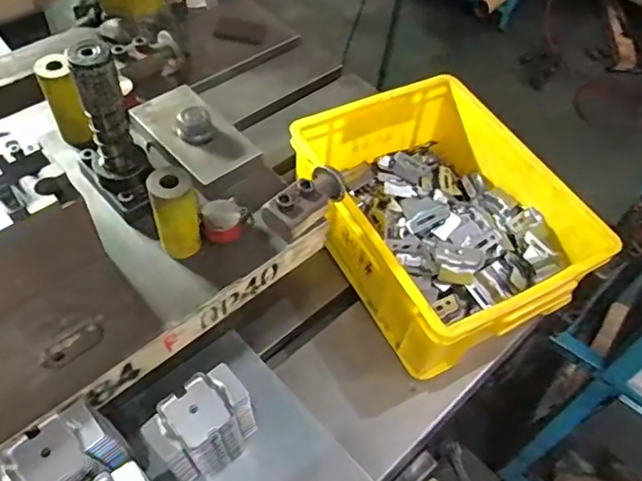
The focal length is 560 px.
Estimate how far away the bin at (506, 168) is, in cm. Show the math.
Endpoints: (377, 92), (527, 324)
True span ≈ 34.9 cm
Span in the image = sqrt((527 - 377)^2 + (324 - 92)^2) = 276 px
Distance from the camera = focal length * true span / span in the image = 560 * 34.9 / 276 = 70.8 cm
